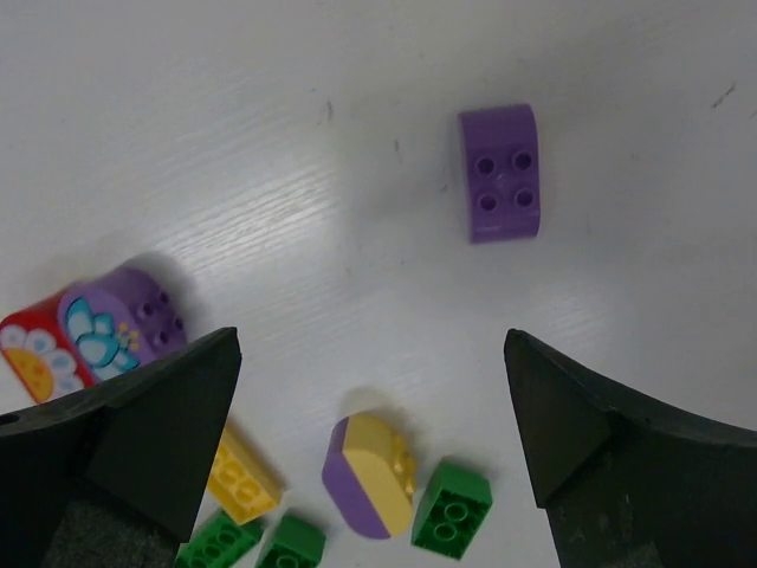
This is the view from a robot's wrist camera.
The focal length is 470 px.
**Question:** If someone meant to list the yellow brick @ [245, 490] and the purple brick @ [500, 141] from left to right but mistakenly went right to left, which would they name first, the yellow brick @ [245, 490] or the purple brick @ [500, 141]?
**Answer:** the purple brick

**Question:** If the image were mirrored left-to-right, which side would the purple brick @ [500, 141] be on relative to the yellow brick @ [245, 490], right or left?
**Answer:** left

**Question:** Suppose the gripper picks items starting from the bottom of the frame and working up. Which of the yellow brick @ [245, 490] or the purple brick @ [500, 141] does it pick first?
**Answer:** the yellow brick

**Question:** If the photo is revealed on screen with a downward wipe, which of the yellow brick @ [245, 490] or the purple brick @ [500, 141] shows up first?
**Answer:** the purple brick

